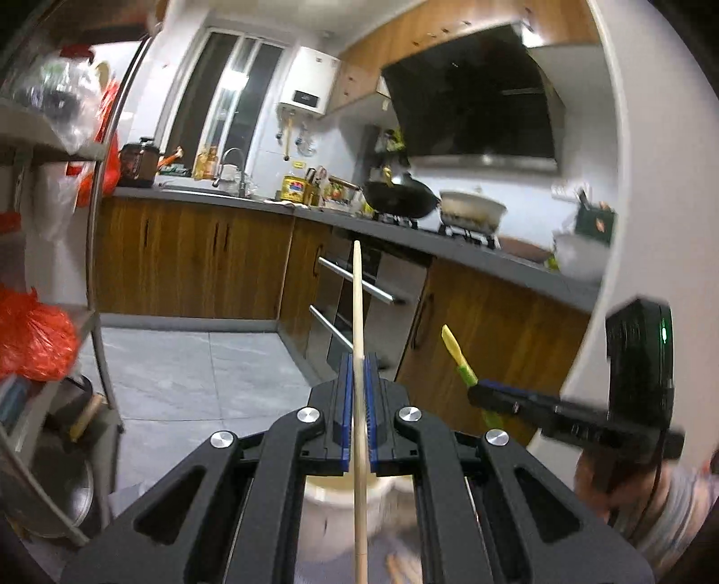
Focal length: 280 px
How far is pixel (142, 277) from me, looking through this camera in m? -> 1.16 meters.
How much distance separates the camera from pixel (266, 171) in m? -> 1.83 meters.
Which one is closer to the lens, pixel (358, 136) or pixel (177, 320), in this image? -> Pixel (177, 320).
Distance of pixel (467, 72) from camera < 1.4 meters? True or false? -> True.
